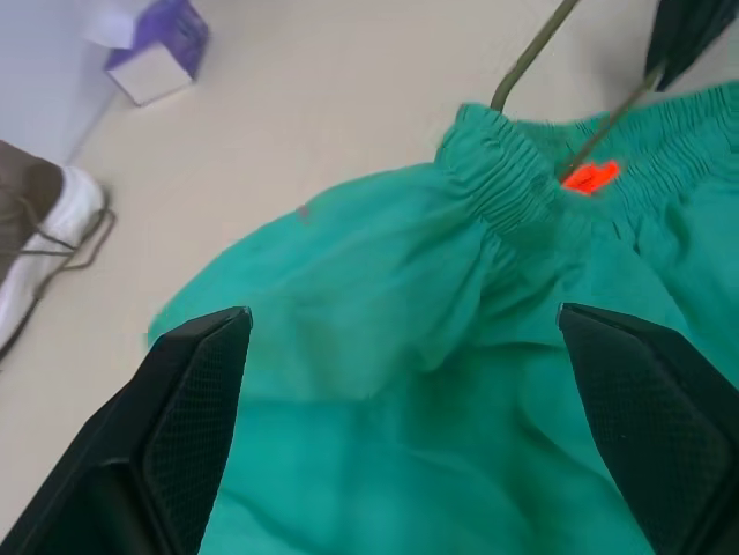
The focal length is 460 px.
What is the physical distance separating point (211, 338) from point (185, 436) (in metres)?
0.018

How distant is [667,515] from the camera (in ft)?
0.221

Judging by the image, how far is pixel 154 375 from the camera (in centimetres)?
6.9

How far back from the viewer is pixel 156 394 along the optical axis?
0.065m

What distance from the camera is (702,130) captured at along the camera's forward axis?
0.229 metres

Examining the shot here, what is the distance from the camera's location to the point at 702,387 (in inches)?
2.52

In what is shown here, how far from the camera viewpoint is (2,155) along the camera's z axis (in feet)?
1.461

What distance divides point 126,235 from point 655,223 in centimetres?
45.6

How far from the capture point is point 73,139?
0.615 metres

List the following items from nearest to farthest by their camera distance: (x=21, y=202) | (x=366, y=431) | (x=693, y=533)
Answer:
(x=693, y=533)
(x=366, y=431)
(x=21, y=202)

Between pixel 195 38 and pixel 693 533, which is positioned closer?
pixel 693 533

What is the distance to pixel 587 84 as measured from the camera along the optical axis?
1.009 feet

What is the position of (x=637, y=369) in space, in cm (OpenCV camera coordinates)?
(4.4, 1.4, 7.4)

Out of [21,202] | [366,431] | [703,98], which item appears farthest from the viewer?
[21,202]

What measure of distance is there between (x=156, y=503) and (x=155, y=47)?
645 millimetres

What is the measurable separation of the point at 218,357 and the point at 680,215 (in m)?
0.216

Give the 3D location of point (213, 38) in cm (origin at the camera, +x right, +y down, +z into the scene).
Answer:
(-23.0, -36.2, 66.7)

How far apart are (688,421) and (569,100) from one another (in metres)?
0.298

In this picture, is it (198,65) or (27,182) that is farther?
(198,65)

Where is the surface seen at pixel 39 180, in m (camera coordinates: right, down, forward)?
(-0.332, -0.103, 0.454)

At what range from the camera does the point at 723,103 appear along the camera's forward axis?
0.769 feet

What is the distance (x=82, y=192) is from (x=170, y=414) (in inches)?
20.14

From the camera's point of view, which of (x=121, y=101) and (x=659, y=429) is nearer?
(x=659, y=429)
